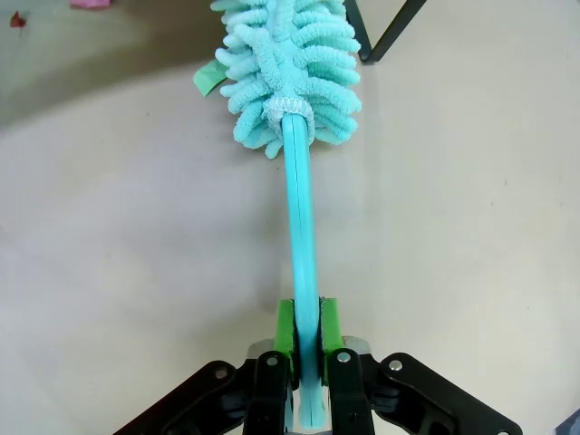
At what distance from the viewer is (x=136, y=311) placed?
0.625ft

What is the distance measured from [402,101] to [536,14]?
0.26 metres

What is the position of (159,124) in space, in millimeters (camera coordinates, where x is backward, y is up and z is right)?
(-196, 64, -88)

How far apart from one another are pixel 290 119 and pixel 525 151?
23.1 cm

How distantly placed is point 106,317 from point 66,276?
40 mm

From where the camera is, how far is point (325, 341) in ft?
0.38

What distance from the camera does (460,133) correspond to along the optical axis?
0.23 meters

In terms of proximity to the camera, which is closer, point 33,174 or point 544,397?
point 33,174

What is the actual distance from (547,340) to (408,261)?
0.19m

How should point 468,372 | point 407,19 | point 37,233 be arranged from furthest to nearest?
point 468,372 → point 37,233 → point 407,19

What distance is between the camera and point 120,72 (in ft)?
0.63

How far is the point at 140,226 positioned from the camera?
0.19 m

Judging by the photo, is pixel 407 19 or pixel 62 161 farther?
pixel 62 161

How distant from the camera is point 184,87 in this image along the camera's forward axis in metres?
0.20

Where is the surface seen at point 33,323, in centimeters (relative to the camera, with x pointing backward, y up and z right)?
(-17.8, -7.3, -19.1)

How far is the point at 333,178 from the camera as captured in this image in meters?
0.21

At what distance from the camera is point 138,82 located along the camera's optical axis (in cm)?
19.4

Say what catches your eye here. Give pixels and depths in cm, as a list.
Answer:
- teal duster [290, 72]: 12.6 cm
